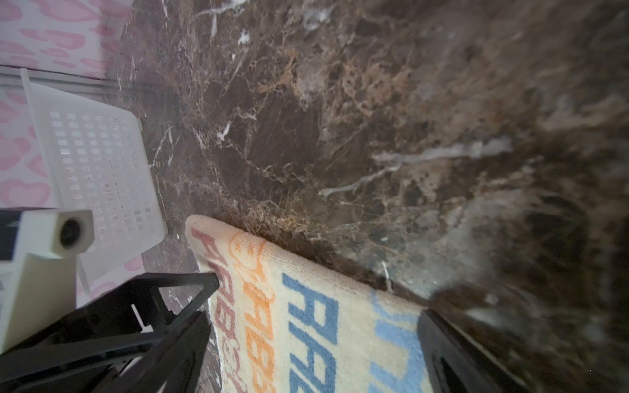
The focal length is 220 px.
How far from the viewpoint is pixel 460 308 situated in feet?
0.29

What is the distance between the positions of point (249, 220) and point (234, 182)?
1.32 inches

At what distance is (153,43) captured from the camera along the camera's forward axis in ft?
0.83

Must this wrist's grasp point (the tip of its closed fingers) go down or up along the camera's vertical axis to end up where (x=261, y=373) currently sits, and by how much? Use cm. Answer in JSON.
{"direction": "down", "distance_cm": 10.7}

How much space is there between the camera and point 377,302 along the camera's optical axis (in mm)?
108

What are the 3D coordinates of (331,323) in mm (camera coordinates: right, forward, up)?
(11, 129, -69)

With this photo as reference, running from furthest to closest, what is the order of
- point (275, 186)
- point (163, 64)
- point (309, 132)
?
point (163, 64)
point (275, 186)
point (309, 132)

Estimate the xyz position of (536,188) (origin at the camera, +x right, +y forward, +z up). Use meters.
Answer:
(0.068, 0.067, 0.003)

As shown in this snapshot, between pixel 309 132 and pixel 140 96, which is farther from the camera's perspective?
pixel 140 96

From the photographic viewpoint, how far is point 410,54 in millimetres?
83

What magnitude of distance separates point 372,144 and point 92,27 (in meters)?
0.53

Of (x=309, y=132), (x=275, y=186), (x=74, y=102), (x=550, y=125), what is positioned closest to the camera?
(x=550, y=125)

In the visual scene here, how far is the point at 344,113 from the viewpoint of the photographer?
0.11 m

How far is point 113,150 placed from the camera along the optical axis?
0.999 ft

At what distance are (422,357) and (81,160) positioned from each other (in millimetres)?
392

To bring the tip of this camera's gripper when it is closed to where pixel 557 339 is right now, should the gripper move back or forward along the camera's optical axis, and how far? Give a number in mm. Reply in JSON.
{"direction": "back", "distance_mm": 24}

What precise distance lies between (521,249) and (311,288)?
100 millimetres

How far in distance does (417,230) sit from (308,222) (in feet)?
0.21

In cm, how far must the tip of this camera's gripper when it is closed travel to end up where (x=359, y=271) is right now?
3.8

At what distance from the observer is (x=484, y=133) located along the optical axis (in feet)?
0.24

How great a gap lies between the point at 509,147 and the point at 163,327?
0.938 feet

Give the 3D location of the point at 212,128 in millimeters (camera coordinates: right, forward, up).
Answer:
(-89, 196, 57)

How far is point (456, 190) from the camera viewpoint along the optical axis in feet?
0.27

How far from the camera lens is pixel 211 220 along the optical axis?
0.22m

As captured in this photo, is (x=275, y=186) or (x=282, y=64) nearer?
(x=282, y=64)

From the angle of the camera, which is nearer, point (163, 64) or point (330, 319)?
point (330, 319)

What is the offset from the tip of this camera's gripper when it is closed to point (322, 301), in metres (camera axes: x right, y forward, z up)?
(0.007, 0.036, -0.008)
